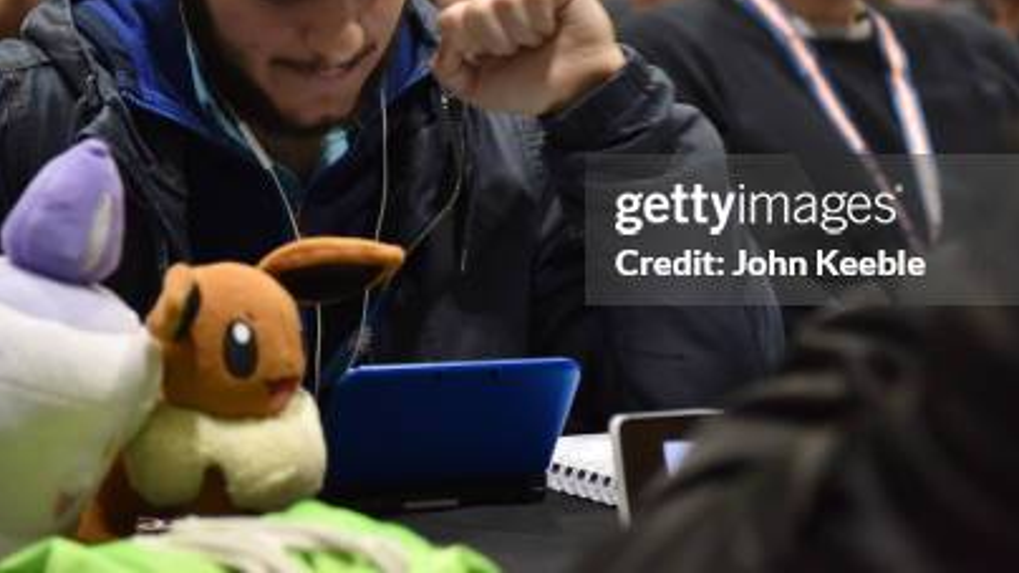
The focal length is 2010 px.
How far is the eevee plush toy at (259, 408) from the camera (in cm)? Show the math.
Edges: (76, 535), (402, 250)
Physical span ≈ 24.8 cm
Span in pixels = √((402 - 76)² + (535 - 250)²) = 433 px
Distance = focal length × physical span / span in pixels = 2010 × 24.8 / 433 = 115.1 cm
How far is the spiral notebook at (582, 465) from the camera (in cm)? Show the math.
Edges: (605, 432), (605, 506)
Physical span ≈ 5.5 cm
Span in pixels = 506 - 432 = 74 px
Distance = focal length × physical span / span in pixels = 2010 × 5.5 / 74 = 149.4 cm
